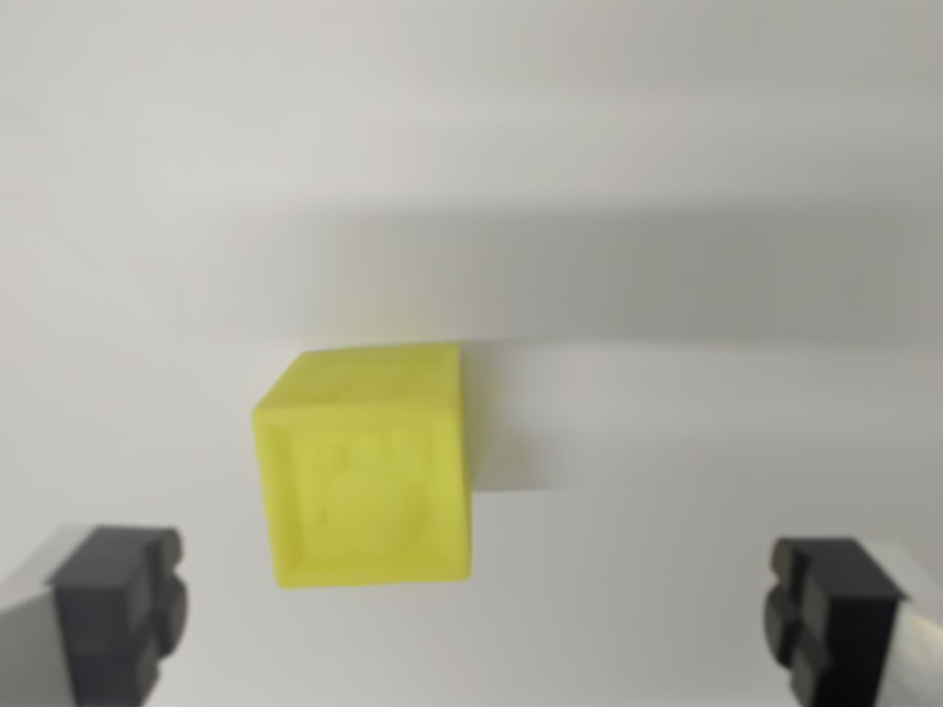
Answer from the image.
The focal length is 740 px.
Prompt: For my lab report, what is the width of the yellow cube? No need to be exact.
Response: 5 cm

